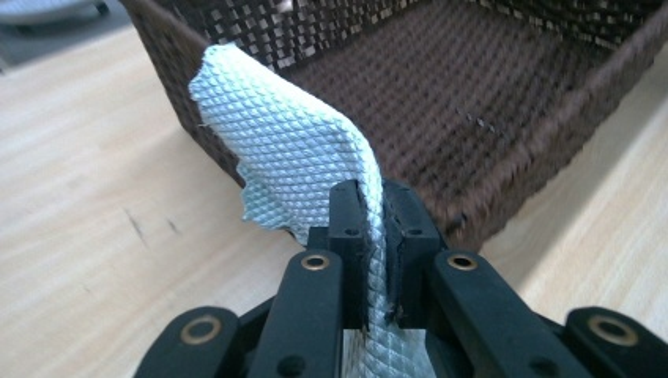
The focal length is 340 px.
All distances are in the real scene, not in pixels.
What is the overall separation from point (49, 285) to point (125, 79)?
224mm

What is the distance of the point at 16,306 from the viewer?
0.21 m

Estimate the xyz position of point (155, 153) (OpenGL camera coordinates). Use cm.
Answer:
(-15.2, 3.0, -28.9)

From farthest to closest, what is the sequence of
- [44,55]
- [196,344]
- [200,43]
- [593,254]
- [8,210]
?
[44,55]
[8,210]
[593,254]
[200,43]
[196,344]

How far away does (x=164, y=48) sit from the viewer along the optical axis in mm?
211

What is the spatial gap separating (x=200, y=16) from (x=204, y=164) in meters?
0.12

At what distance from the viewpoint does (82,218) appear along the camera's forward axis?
9.89 inches

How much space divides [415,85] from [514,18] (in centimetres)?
17.8

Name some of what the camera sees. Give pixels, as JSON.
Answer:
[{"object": "cloth", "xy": [292, 142]}]

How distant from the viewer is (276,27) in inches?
12.36

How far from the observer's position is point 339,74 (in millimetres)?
337

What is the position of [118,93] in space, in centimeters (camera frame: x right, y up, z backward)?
(-21.5, 9.6, -33.9)

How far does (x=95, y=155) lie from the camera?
28.9 cm

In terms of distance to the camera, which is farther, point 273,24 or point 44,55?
point 44,55

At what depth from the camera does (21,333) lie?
0.668ft

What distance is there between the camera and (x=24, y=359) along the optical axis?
0.20 m

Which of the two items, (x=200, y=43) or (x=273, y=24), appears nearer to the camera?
(x=200, y=43)

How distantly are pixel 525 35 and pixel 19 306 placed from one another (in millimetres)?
501
